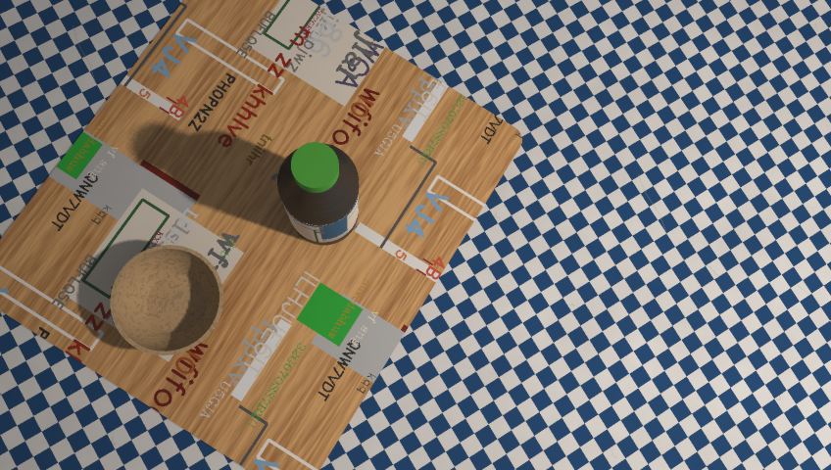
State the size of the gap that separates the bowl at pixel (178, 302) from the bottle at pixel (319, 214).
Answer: 2.6 in.
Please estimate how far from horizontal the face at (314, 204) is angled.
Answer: 62°.
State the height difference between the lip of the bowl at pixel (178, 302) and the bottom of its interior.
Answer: 1.2 in.
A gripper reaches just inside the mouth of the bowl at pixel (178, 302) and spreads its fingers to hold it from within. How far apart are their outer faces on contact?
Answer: 3.0 in.
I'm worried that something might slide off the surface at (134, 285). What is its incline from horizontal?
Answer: 61°.
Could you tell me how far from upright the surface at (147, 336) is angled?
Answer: 29°.
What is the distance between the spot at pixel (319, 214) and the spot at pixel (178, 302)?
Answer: 6.3 in.
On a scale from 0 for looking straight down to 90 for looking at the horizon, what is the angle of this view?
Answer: 11°.
